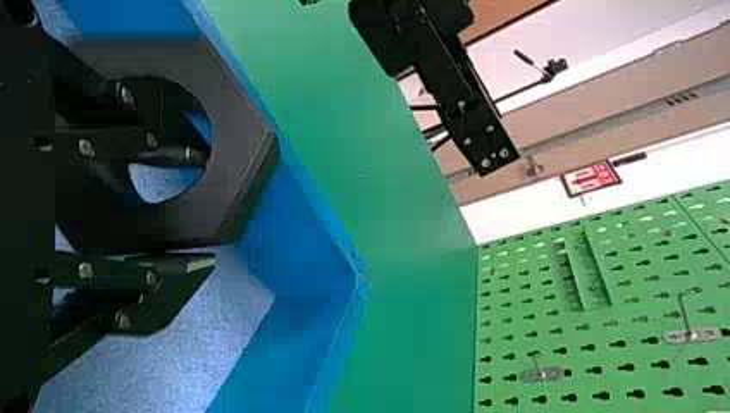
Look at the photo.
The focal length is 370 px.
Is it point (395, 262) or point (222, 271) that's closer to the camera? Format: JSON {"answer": "point (222, 271)"}
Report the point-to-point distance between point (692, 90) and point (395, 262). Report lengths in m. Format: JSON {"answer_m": 1.763}
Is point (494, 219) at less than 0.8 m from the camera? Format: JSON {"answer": false}
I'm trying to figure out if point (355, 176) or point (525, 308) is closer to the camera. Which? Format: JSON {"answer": "point (355, 176)"}
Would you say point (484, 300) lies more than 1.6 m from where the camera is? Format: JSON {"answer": false}
